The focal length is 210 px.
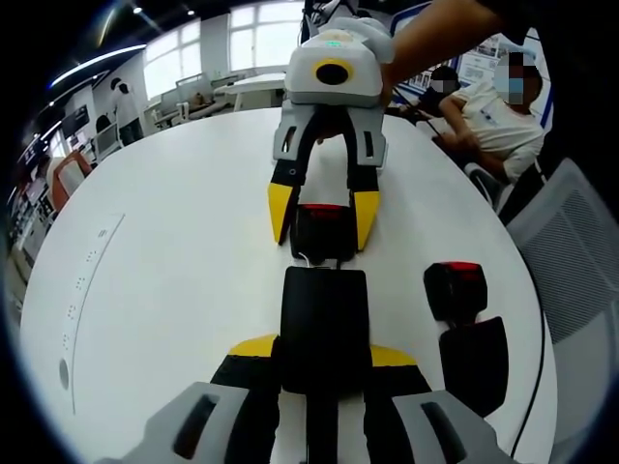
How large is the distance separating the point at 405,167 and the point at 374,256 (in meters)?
0.192

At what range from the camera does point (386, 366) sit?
0.079m

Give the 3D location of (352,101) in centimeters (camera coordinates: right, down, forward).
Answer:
(2.8, -12.7, 14.2)

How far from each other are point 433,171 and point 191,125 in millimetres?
620

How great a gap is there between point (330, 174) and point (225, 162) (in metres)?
0.154

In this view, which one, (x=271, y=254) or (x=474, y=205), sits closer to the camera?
(x=271, y=254)

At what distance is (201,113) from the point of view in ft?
5.974

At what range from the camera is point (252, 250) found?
0.165m

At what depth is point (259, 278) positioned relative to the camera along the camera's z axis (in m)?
0.149

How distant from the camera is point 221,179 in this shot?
9.08 inches

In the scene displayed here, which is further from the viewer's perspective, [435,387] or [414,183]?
[414,183]

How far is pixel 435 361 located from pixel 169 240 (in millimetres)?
253

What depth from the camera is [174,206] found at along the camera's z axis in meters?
0.196

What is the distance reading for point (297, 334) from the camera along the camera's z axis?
9.6 cm

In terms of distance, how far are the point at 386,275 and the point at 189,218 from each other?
0.200 metres

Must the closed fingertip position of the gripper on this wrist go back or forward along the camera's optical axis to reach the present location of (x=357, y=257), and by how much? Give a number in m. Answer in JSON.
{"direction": "forward", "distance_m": 0.052}

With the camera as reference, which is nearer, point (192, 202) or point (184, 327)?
point (184, 327)

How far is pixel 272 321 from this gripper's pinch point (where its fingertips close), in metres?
0.039

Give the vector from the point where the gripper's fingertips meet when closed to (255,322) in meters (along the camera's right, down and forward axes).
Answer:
(-0.046, -0.010, 0.012)

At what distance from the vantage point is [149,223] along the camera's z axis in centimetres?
17.7

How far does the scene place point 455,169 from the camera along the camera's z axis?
31.2 centimetres

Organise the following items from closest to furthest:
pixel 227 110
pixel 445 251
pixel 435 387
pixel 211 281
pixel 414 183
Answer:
pixel 435 387 → pixel 211 281 → pixel 445 251 → pixel 414 183 → pixel 227 110

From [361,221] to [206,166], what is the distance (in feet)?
0.794

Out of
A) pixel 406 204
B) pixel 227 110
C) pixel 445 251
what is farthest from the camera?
pixel 227 110

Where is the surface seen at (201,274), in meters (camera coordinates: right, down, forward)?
(-0.095, 0.019, 0.146)

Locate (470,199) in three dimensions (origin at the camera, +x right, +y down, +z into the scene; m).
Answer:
(0.234, -0.079, 0.250)

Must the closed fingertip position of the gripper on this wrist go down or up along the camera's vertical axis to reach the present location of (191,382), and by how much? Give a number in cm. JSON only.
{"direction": "down", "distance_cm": 2.8}
